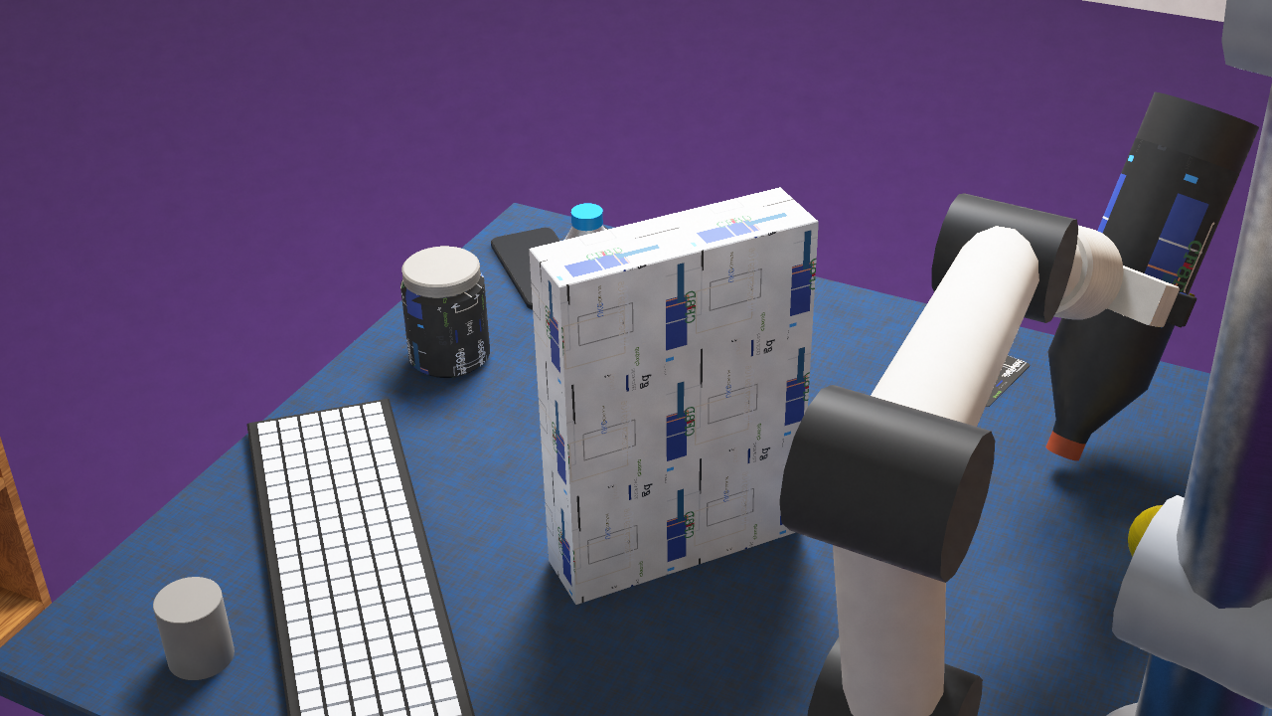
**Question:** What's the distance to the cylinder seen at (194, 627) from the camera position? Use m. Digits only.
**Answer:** 1.16

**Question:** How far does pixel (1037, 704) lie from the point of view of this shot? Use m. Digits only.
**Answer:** 1.16

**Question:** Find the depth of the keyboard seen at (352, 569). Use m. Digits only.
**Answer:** 1.27

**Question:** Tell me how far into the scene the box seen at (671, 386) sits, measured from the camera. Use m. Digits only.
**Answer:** 1.17

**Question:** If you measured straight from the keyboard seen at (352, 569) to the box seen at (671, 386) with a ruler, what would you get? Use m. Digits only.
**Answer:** 0.31

